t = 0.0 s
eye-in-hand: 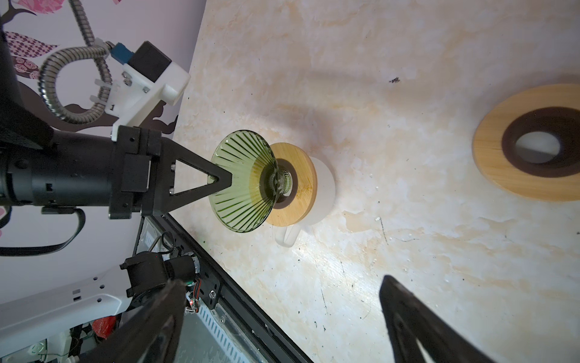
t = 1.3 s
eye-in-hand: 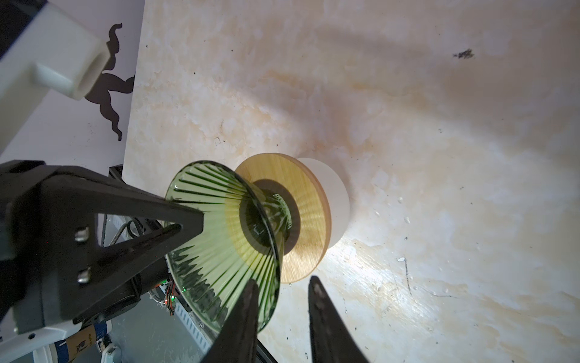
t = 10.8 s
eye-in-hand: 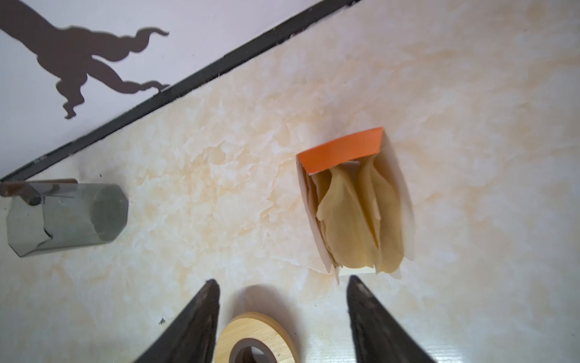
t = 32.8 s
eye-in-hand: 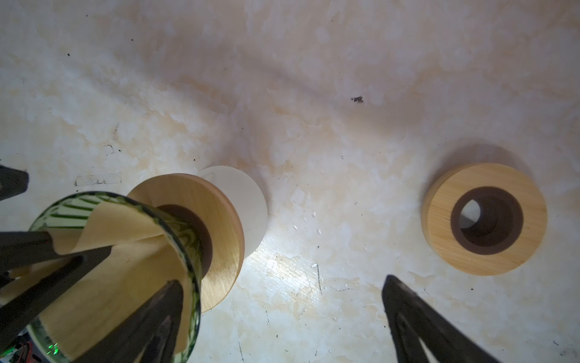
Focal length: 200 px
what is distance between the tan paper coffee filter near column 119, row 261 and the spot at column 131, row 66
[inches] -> 8.8
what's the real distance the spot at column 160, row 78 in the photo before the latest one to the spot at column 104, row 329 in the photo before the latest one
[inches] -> 15.3
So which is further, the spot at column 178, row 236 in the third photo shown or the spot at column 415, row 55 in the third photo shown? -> spot at column 178, row 236 in the third photo shown
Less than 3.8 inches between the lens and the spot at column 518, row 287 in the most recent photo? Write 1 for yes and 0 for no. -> 0
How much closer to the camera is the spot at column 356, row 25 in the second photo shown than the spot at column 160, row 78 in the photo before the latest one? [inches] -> 4.6
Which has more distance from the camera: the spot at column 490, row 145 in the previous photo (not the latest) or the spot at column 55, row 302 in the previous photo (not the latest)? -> spot at column 55, row 302 in the previous photo (not the latest)
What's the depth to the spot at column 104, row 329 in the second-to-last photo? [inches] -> 12.8
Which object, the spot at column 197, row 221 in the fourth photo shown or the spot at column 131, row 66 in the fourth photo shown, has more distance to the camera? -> spot at column 131, row 66 in the fourth photo shown
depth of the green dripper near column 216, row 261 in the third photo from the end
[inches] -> 6.4
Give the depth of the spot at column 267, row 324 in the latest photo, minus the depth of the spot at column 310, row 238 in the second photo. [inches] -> 4.1
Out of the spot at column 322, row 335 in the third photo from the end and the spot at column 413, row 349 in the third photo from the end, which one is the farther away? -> spot at column 413, row 349 in the third photo from the end
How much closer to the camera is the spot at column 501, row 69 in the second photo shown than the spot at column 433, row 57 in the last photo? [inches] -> 1.8
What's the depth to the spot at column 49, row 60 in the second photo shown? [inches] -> 3.4
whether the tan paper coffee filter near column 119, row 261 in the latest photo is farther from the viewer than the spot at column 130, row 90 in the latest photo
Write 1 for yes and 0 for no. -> 0
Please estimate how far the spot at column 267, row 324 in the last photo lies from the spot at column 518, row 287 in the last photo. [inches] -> 10.9
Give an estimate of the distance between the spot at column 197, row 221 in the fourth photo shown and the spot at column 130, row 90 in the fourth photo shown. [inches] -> 8.1
